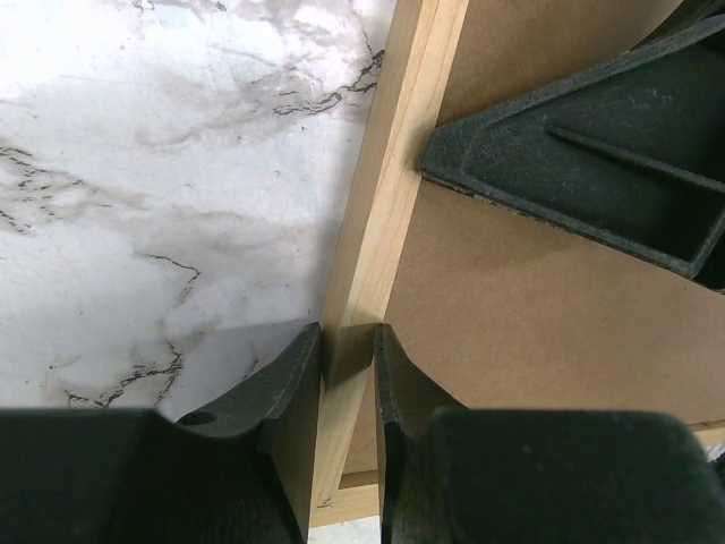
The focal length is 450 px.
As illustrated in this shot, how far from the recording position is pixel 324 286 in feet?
0.481

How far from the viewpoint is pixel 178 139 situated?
113mm

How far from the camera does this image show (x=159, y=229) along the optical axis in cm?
11.7

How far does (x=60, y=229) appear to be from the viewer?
10.7 cm

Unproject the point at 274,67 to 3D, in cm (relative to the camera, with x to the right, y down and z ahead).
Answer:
(-2.5, -5.6, 11.9)

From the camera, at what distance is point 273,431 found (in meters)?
0.069

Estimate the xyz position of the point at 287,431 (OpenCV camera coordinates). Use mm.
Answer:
(-14, 28, 81)

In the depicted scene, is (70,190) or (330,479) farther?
(330,479)

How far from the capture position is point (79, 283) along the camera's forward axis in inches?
4.43

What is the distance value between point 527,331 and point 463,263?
0.054 metres

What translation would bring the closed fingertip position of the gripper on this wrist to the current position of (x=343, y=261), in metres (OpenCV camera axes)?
(0.000, -0.024, -0.008)

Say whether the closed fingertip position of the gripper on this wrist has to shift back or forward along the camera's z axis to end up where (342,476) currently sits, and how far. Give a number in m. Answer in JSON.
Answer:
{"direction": "forward", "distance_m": 0.020}

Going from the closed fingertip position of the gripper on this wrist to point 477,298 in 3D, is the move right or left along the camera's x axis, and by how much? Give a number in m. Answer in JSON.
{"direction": "right", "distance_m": 0.050}

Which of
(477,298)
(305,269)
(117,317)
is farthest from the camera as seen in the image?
(477,298)

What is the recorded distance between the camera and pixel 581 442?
3.3cm

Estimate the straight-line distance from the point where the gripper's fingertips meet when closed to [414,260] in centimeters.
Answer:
3.4

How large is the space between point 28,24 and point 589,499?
0.127 metres

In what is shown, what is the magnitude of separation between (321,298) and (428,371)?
0.057 meters

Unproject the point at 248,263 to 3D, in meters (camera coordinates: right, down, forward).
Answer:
(-0.035, -0.004, 0.132)

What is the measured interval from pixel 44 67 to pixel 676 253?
16.1 centimetres

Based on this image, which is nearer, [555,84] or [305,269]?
[555,84]

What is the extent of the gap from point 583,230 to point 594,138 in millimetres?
24

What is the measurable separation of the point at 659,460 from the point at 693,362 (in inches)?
12.25

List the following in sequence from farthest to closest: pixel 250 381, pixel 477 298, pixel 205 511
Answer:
pixel 477 298
pixel 250 381
pixel 205 511

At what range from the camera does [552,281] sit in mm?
191

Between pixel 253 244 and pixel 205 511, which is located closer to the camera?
pixel 205 511

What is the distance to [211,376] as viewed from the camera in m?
0.138
